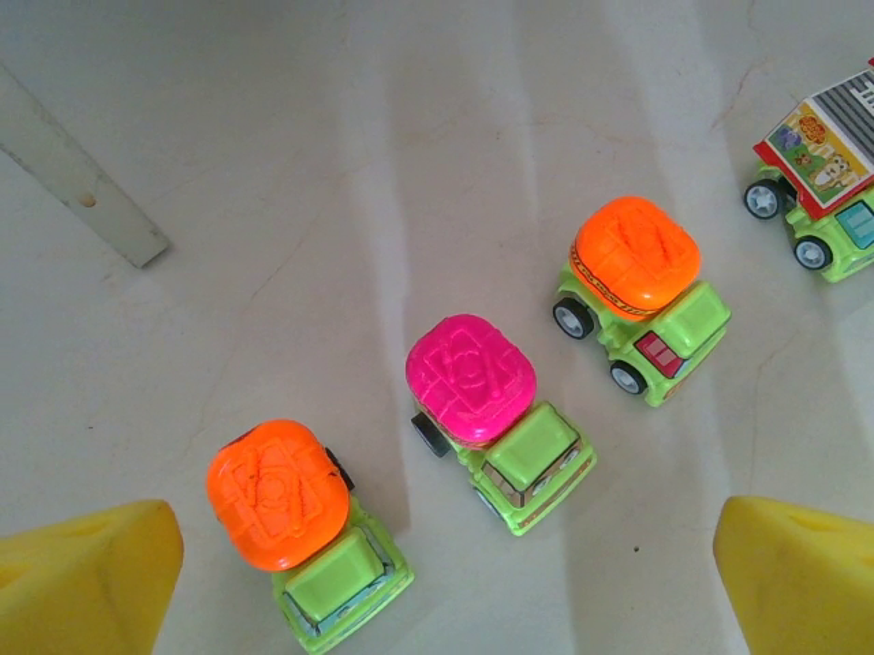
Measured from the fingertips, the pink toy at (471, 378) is four centimetres away.
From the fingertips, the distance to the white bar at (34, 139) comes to twelve centimetres.
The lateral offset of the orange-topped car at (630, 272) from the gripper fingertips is four centimetres right.
